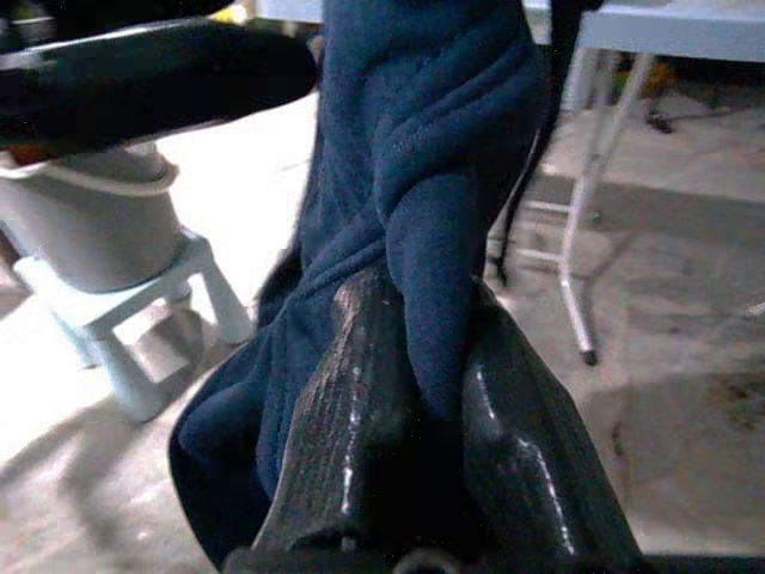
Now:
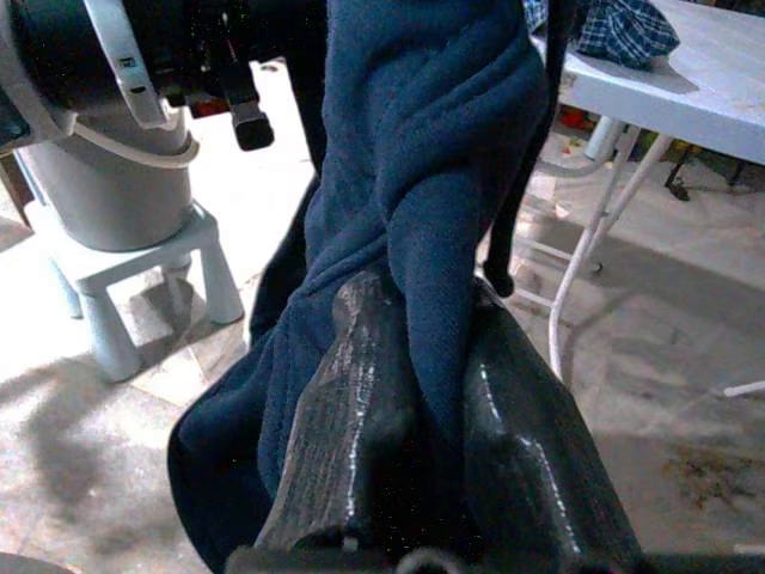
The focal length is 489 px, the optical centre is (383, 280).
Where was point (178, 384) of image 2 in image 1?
hidden
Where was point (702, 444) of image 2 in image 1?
[739, 367]
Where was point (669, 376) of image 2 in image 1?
[692, 306]
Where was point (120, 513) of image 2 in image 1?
[174, 550]
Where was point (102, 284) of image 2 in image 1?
[107, 326]
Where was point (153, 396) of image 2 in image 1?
hidden
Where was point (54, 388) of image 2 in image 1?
[82, 440]
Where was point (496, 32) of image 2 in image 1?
on the gripper
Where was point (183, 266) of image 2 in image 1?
[185, 295]
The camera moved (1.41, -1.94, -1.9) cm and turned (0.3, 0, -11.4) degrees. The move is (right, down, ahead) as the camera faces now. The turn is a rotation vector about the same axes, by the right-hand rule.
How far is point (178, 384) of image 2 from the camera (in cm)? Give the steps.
Same point in image 1: hidden, so can't triangulate
Depth by eye ≈ 101.0 cm
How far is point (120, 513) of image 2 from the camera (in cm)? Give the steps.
Same point in image 1: (174, 550)
Lens distortion: small
Without the rotation = (174, 550) rotated by (-0.3, 0, 11.4) degrees = (124, 507)
Parallax in y = 507 − 513 = -6 px, too small to triangulate
Depth by eye ≈ 83.1 cm
